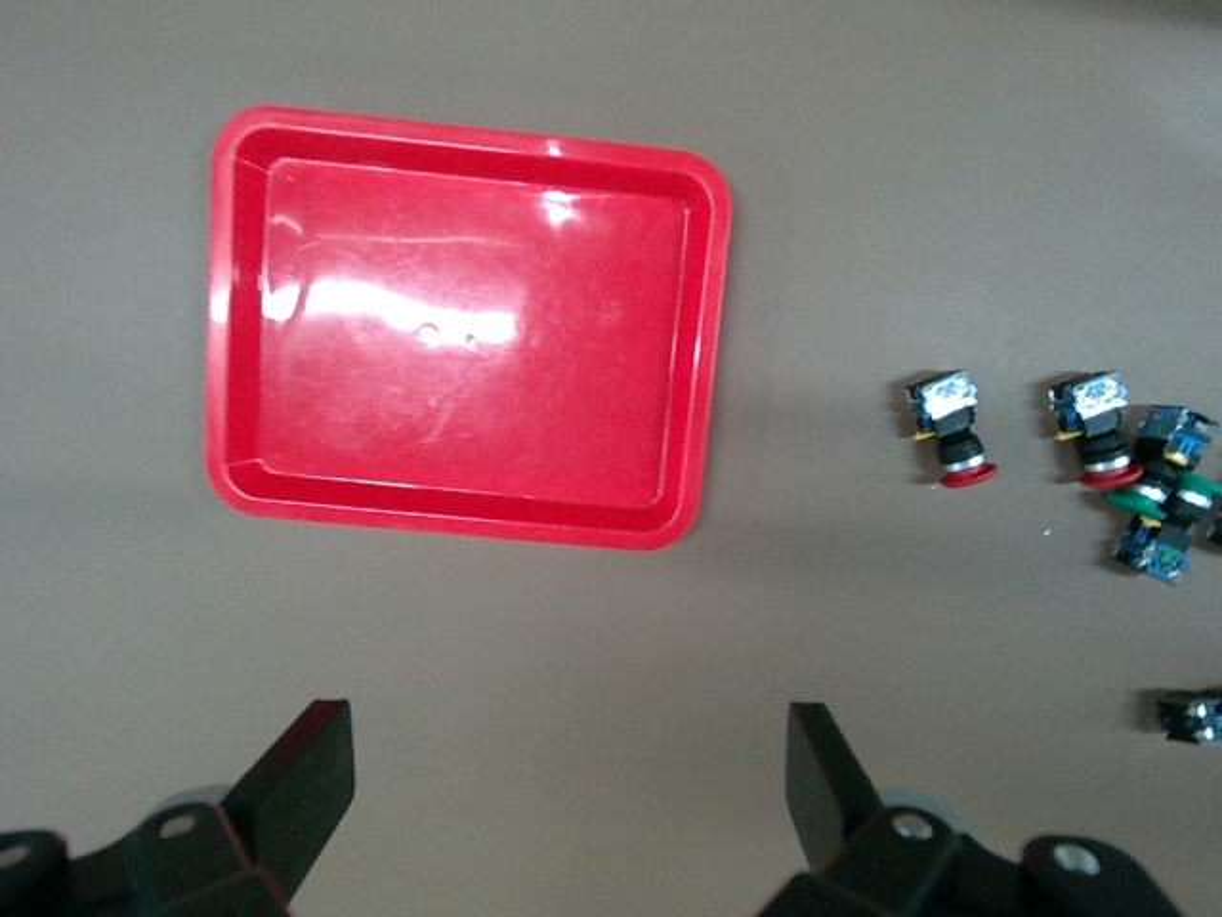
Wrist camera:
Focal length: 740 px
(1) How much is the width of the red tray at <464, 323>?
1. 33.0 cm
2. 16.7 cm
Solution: 1. 33.0 cm
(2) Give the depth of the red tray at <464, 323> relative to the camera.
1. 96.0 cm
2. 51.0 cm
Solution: 2. 51.0 cm
